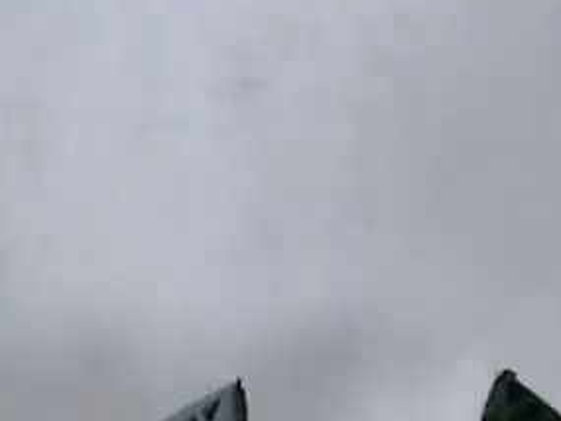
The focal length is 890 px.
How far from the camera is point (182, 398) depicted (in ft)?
0.495

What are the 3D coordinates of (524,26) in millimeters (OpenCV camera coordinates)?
(46, -35, 170)

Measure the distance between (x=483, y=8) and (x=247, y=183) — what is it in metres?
0.057

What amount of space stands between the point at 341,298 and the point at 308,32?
5.2 centimetres

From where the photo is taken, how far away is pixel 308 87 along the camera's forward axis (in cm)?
16.8

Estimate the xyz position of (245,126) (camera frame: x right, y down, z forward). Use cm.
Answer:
(-0.7, -1.5, 16.5)

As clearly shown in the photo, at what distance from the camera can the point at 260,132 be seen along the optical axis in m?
0.165

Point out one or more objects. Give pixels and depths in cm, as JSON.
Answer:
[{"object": "counter", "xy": [162, 56], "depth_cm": 17.0}]

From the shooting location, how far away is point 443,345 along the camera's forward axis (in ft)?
0.501

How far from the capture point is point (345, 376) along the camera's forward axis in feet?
0.497

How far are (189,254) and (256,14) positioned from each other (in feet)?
0.160

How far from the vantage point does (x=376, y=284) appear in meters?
0.156

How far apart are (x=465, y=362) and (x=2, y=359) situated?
0.259ft

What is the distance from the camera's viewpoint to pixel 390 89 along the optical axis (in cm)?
16.7

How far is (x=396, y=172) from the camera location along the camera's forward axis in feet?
0.532
